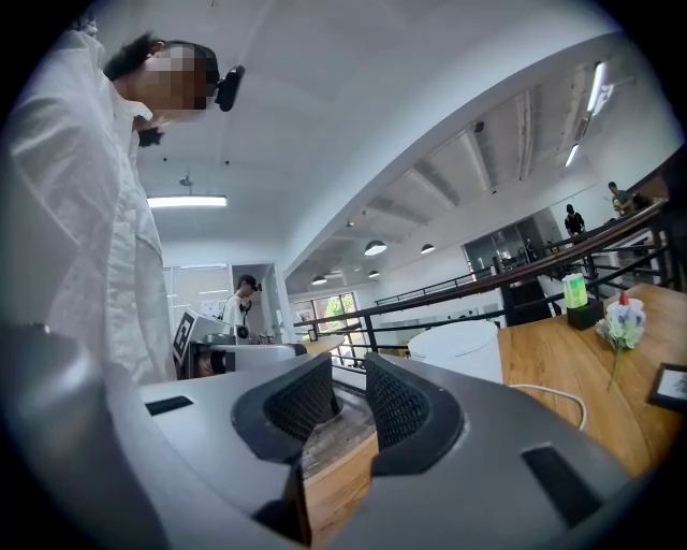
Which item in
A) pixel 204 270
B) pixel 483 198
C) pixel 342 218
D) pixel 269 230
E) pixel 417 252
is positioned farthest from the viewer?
pixel 417 252

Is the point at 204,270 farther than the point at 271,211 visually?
No

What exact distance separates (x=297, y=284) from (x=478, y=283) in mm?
5123

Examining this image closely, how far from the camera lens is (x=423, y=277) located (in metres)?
6.055

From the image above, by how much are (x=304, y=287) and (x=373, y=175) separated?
4600 mm

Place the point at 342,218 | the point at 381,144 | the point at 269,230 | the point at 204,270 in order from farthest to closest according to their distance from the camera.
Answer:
the point at 269,230, the point at 204,270, the point at 342,218, the point at 381,144

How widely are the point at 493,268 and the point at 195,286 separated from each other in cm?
751.8

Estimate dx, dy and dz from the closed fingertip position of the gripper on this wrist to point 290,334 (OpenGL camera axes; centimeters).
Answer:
(-111.4, -120.3, -309.3)

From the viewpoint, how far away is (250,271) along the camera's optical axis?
3285mm

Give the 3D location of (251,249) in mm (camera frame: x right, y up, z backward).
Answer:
(-1923, 522, -3106)

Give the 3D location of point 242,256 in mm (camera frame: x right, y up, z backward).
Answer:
(-2069, 377, -2976)

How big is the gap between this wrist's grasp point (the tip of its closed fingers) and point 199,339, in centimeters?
17.3

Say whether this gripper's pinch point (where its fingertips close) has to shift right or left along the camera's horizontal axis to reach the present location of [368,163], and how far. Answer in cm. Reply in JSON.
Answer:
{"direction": "right", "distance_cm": 25.9}

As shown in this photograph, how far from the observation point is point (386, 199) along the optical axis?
165.54 inches

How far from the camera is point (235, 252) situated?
2.912 metres

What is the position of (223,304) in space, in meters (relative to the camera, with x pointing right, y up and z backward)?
(-2.229, -0.554, -2.591)

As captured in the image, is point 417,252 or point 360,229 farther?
point 417,252

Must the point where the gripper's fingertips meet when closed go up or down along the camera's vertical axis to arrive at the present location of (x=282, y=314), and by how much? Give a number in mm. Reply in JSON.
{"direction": "down", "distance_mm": 773}

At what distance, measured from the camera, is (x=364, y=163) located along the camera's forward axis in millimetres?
1498

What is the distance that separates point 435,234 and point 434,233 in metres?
0.060

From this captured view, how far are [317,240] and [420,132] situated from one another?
6.189 feet

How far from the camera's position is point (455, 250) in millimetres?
5125

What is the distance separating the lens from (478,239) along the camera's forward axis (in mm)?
4633

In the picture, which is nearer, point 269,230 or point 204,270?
point 204,270

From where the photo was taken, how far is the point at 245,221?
121.27 inches

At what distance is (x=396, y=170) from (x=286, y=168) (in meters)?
2.235

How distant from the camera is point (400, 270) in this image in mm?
6755
